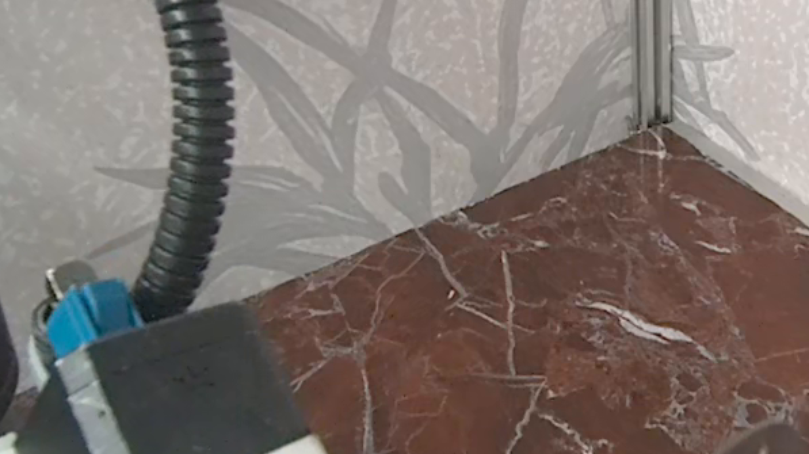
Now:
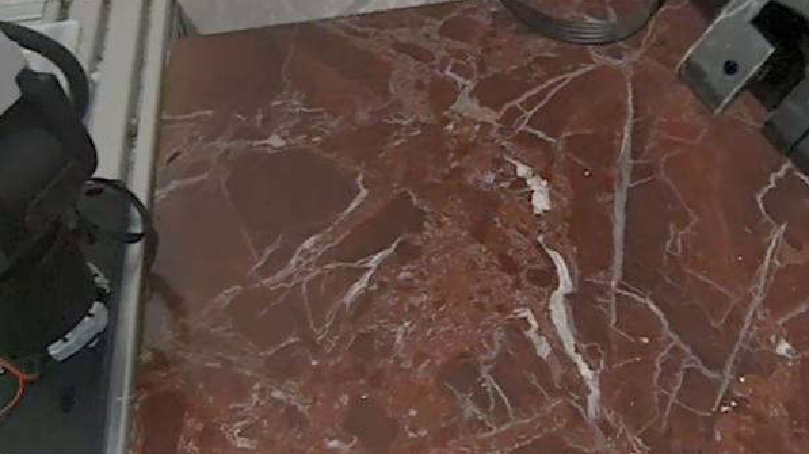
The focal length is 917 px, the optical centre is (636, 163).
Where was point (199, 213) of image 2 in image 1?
out of view
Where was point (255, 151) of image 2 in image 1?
out of view
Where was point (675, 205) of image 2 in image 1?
out of view
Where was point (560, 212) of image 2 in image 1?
out of view
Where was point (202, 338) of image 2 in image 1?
out of view
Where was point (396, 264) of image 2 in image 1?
out of view
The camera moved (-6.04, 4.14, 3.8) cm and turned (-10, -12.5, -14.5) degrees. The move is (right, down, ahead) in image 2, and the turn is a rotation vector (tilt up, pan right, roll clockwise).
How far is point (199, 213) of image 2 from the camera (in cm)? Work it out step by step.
In image 1: out of view, so can't triangulate
Estimated depth ≈ 57.5 cm
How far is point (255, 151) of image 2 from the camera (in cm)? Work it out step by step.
In image 1: out of view, so can't triangulate
Estimated depth ≈ 61.3 cm
